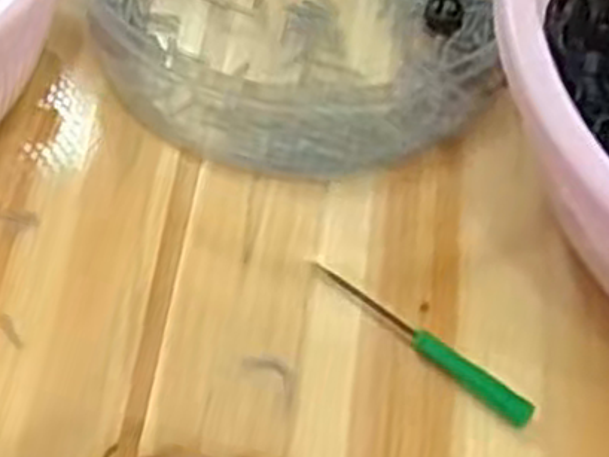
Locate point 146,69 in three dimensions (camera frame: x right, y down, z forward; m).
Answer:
(-0.068, -0.069, 0.481)

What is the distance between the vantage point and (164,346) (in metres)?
0.411

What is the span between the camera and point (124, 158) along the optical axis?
1.499 feet

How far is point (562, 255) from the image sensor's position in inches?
17.16

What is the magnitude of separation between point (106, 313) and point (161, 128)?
0.089m

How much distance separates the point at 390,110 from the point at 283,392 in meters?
0.133

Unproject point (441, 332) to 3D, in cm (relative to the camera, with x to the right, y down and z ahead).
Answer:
(5.1, 3.9, 41.8)

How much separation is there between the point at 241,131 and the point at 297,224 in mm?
50

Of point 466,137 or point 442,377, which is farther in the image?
point 466,137

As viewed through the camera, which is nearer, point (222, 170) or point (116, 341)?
point (116, 341)

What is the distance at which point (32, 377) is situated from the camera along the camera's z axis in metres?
0.402

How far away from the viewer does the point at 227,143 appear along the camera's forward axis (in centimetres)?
46.2

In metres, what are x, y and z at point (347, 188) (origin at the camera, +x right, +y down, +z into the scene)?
(0.018, -0.016, 0.452)

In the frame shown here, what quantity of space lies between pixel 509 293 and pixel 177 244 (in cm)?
13.0

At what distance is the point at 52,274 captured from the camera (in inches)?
16.77

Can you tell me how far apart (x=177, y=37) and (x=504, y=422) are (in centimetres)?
21.9

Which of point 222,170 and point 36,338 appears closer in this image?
point 36,338

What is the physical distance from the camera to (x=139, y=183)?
1.480 ft

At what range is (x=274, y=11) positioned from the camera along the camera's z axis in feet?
1.637

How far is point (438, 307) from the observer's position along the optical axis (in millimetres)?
423

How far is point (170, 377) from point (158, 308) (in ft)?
0.097
